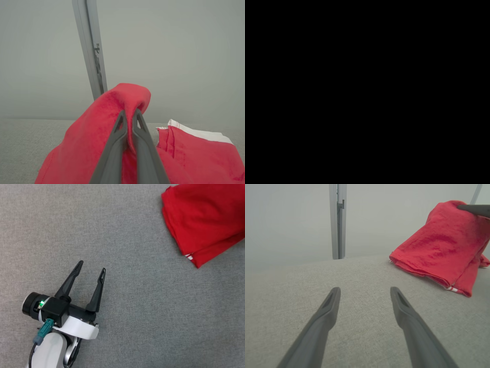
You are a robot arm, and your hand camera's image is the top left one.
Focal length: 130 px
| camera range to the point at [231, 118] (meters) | 0.497 |
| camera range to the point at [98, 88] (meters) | 0.545 |
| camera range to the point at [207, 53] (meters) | 0.419 |
